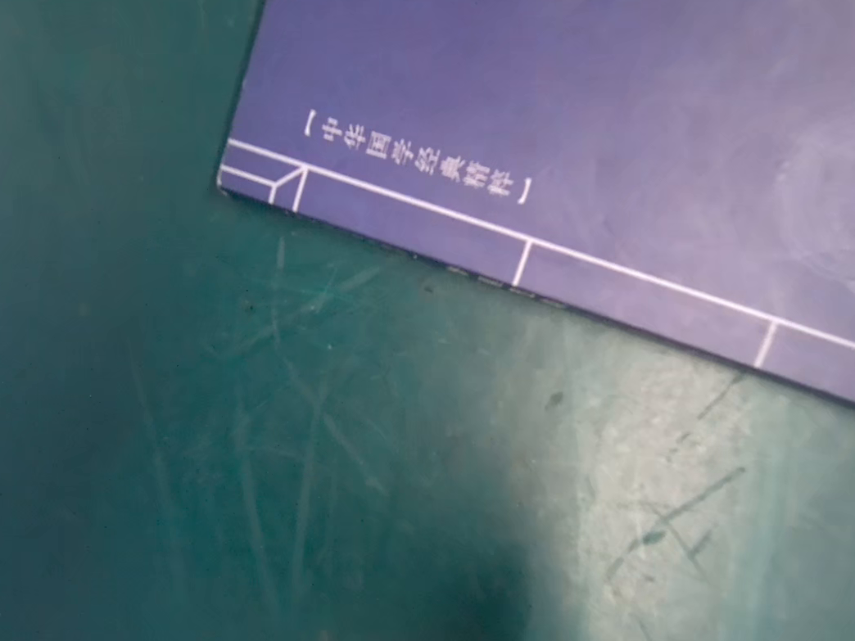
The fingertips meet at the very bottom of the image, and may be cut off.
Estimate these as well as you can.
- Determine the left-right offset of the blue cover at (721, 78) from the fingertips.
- 77mm right
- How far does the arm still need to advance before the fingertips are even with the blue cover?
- 60mm
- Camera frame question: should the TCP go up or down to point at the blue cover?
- Up
